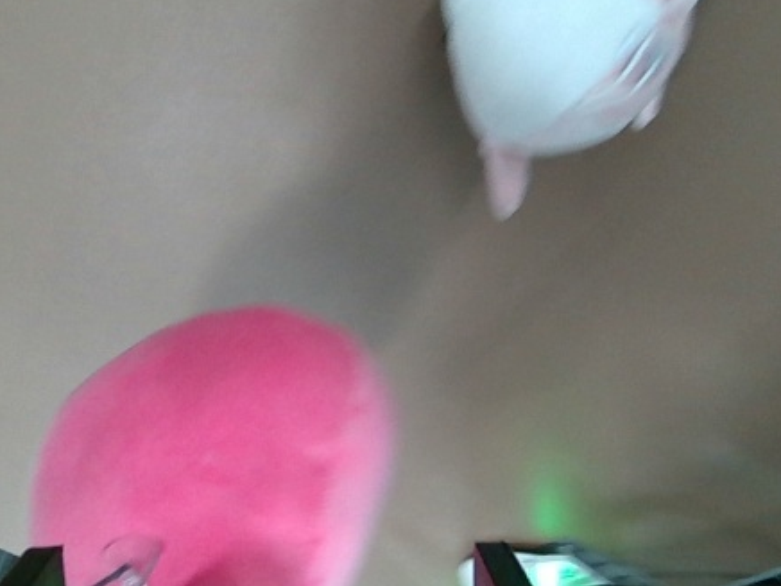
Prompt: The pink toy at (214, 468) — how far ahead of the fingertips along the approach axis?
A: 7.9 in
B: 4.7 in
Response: B

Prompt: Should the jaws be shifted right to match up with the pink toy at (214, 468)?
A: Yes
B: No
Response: B

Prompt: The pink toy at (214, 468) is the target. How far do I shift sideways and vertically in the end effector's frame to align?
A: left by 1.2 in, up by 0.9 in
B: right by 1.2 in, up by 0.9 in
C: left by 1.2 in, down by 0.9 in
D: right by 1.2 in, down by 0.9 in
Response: C

